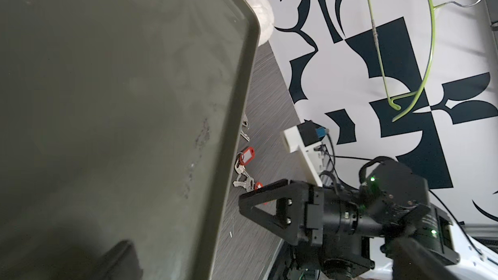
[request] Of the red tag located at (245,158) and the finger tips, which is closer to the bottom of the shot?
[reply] the finger tips
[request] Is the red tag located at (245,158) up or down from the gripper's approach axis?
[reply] down
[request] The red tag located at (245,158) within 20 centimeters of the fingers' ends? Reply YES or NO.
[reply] NO
